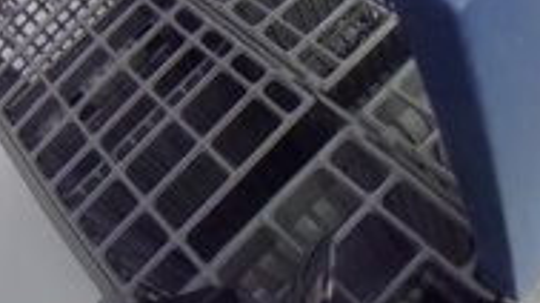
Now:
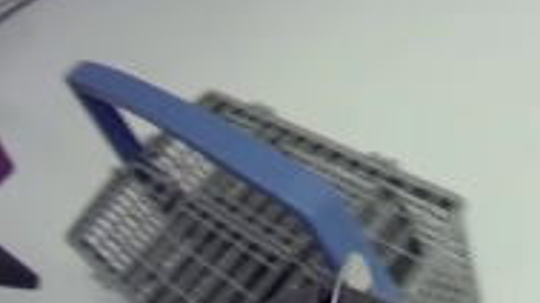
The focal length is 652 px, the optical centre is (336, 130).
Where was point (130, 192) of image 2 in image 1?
out of view
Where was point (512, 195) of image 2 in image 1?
out of view
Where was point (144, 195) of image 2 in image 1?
out of view
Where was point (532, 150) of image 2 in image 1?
out of view
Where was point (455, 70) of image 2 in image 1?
out of view
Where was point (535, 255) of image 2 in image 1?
out of view
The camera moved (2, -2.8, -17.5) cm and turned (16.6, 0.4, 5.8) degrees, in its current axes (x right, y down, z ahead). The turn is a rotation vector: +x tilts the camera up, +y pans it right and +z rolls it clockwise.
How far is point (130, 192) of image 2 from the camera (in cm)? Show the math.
Same point in image 1: out of view, so can't triangulate
Depth by eye ≈ 41.1 cm
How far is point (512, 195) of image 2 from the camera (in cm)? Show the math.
Same point in image 1: out of view, so can't triangulate
Depth by eye ≈ 46.3 cm
